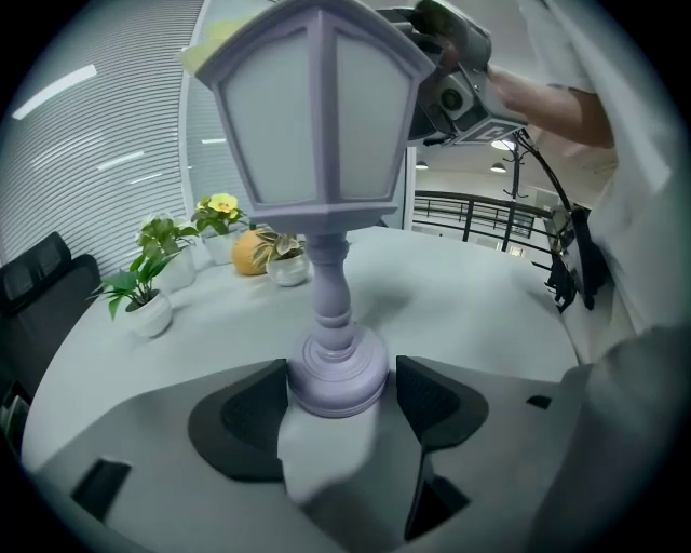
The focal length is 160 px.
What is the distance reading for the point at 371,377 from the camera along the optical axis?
0.090 m

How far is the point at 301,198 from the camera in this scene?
43mm

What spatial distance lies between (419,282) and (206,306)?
30.4cm

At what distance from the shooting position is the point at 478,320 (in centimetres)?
14.6

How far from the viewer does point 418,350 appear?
124 mm

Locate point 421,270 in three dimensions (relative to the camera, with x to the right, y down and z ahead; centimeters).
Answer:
(12.8, -1.2, 26.0)

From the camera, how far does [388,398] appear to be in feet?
0.300

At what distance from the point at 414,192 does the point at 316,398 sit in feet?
7.449

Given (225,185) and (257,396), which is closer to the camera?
(257,396)

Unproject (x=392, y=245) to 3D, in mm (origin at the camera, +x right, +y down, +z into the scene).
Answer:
(115, -79, 388)

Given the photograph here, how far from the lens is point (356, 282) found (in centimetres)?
23.2

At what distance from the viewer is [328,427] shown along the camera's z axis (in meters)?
0.077

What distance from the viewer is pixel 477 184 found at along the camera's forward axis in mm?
2190

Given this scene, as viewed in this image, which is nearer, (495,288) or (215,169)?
(495,288)

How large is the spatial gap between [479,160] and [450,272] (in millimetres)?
3548

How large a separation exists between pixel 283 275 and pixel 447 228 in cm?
244.6

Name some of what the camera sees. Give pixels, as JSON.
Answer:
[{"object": "small lilac lantern lamp", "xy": [317, 119]}]
